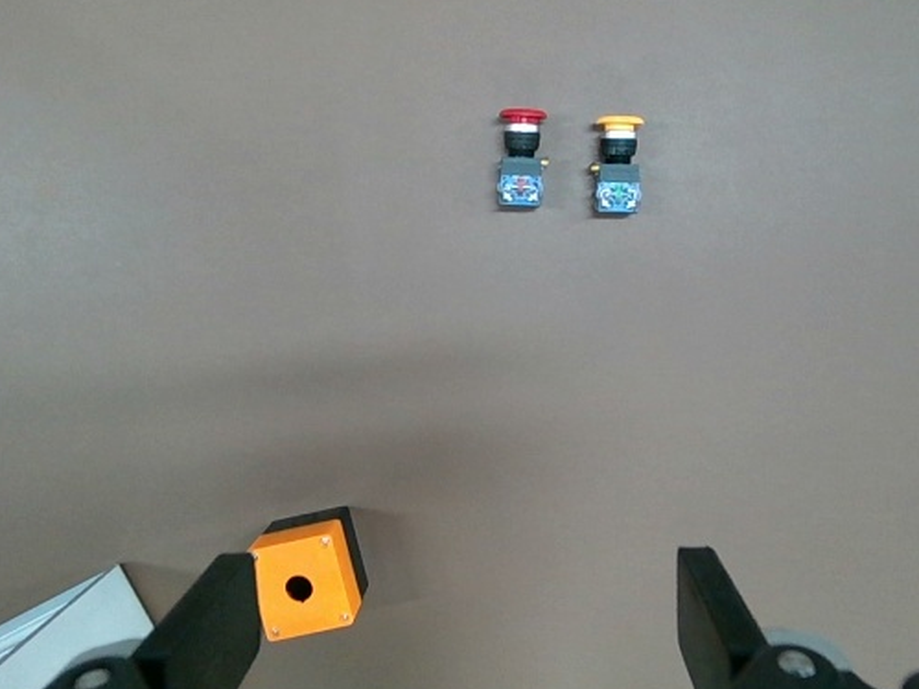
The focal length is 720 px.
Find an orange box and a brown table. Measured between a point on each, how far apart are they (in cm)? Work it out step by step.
Orange box: at (310, 575), depth ~ 56.2 cm
Brown table: at (842, 374), depth ~ 61.0 cm
Offset across the image ~ 46.9 cm
Depth offset = 61.0 - 56.2 = 4.8 cm
Total distance = sqrt(offset across the image**2 + depth offset**2) = sqrt(46.9**2 + 4.8**2) = 47.1 cm
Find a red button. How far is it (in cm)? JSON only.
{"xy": [520, 159], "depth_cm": 56.7}
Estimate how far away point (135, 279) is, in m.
0.604
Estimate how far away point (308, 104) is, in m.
0.590
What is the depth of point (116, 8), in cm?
58.3
